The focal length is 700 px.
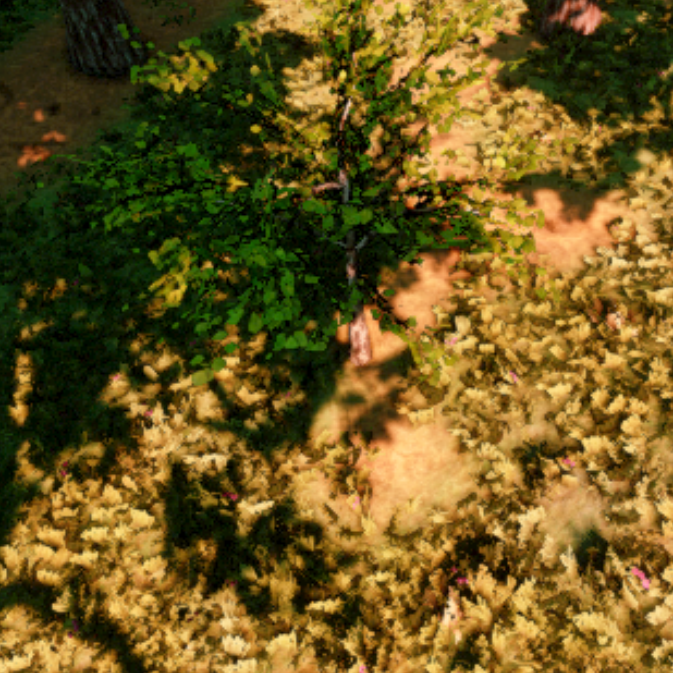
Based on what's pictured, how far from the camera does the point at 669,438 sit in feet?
23.3

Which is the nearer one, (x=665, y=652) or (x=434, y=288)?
(x=665, y=652)

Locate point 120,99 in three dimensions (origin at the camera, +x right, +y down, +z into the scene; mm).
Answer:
(-3894, -4418, 12883)

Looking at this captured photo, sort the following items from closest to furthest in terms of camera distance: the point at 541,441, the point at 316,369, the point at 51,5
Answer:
the point at 541,441
the point at 316,369
the point at 51,5

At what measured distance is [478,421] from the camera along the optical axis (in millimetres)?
8306

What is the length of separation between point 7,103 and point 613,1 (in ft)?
37.5

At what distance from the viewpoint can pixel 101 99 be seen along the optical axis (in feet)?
42.4

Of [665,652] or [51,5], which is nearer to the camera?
[665,652]

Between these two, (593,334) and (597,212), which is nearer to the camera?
(593,334)

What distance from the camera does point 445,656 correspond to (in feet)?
23.8

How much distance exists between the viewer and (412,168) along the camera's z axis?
7377 millimetres

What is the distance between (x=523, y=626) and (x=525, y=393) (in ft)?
7.98

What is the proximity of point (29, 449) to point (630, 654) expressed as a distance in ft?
23.0

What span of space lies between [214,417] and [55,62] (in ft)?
27.7

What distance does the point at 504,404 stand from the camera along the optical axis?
327 inches

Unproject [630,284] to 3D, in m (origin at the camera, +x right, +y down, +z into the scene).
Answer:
(3.98, -0.71, 8.97)

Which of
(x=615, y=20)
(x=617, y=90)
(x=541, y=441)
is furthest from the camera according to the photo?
(x=615, y=20)

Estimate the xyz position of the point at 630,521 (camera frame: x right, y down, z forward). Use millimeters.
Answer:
(2940, 1794, 6956)

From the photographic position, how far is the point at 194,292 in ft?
34.1

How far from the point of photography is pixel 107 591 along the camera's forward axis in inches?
329

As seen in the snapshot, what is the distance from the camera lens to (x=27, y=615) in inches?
326

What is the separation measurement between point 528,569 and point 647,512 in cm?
134

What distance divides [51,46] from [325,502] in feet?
35.0
